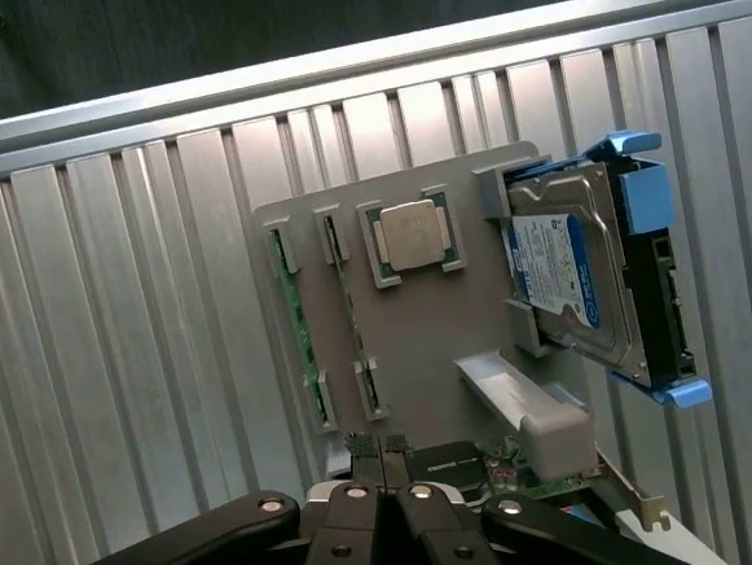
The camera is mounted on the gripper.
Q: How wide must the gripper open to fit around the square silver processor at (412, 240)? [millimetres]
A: 49 millimetres
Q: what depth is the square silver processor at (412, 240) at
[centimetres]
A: 34.7 centimetres
